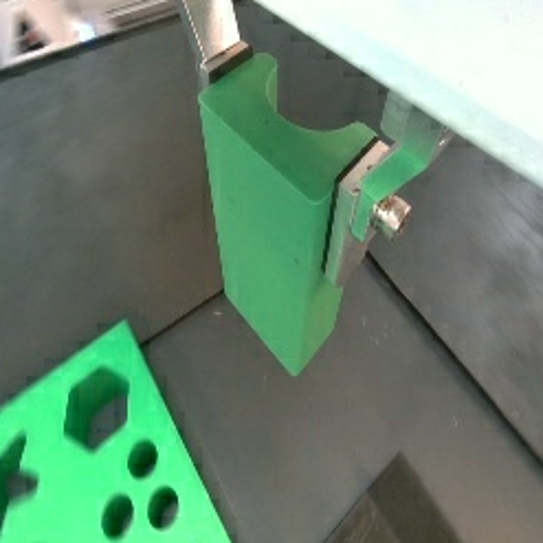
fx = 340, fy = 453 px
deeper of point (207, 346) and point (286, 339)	Point (207, 346)
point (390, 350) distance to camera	372 millimetres
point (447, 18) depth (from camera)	62 millimetres
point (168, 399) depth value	331 millimetres
